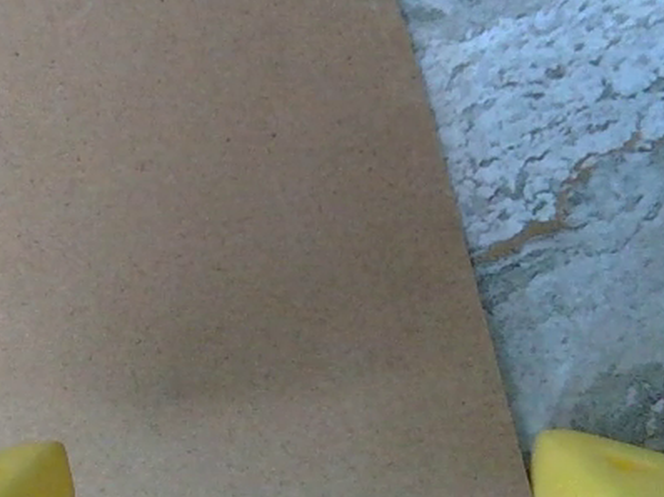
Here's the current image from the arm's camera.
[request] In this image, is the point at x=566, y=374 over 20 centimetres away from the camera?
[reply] no
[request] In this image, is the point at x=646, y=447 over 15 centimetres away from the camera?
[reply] no
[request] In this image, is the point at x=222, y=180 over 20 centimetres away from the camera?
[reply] no
